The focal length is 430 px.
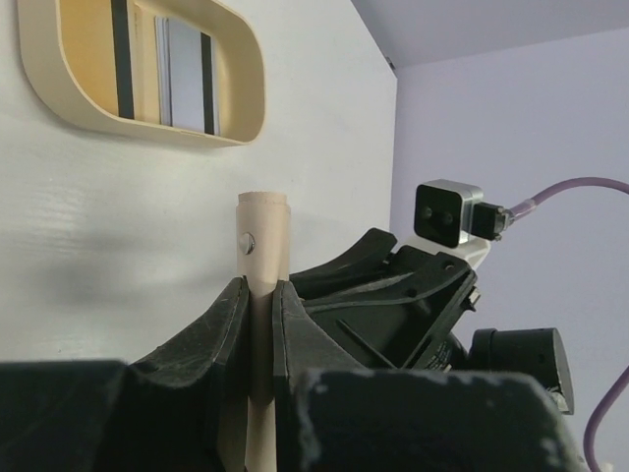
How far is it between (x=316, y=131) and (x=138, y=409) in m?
0.543

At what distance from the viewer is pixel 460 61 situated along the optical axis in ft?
2.842

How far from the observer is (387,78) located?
0.831 m

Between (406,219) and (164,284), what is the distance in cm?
63.2

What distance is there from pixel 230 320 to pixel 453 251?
23.1 centimetres

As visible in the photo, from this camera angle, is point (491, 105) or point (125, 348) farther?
point (491, 105)

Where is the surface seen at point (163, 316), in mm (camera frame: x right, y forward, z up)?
(-115, 316, -61)

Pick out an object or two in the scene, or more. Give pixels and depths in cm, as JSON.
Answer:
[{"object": "oval tray", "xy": [39, 54], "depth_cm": 20.5}, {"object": "bluish-grey card", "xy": [182, 59], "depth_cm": 31.8}]

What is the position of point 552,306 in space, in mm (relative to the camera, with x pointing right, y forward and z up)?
(401, 750, -119)

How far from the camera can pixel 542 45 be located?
31.82 inches

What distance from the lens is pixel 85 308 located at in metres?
0.256

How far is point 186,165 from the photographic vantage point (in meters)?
0.337

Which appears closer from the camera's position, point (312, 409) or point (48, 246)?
point (312, 409)

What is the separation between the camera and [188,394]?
0.041 metres

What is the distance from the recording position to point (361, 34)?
2.293 feet

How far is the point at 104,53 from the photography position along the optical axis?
0.256 metres

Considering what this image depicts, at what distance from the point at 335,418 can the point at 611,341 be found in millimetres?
840

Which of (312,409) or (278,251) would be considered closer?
(312,409)
